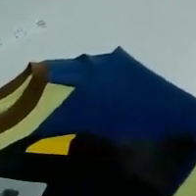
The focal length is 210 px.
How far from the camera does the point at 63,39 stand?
286mm

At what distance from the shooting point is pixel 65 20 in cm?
32.4

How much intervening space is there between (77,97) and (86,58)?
0.06m

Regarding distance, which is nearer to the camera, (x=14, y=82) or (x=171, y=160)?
(x=171, y=160)

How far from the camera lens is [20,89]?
21.3 cm

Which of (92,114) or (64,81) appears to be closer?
(92,114)

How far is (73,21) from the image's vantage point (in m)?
0.32

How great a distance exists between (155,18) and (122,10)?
62 millimetres

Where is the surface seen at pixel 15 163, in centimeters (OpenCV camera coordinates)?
(-3.9, 3.2, 8.8)

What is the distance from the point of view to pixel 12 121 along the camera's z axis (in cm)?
18.8

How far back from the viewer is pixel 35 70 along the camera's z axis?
0.23 m

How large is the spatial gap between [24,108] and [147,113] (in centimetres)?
11.7

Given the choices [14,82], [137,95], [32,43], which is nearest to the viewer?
[137,95]

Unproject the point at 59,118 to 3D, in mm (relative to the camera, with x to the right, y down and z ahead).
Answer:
(-36, 20, 190)

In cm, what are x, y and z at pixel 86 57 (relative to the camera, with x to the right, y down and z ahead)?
(-1.4, -4.8, 24.9)

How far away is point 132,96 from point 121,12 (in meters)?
0.21

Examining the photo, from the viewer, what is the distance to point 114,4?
36.8cm

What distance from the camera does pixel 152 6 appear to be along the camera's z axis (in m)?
0.36

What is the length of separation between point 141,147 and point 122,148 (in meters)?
0.01

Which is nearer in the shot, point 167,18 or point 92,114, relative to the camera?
point 92,114

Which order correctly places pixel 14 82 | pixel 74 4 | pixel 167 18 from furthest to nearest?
1. pixel 74 4
2. pixel 167 18
3. pixel 14 82

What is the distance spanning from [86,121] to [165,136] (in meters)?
0.07

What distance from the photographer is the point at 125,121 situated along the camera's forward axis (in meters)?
0.18
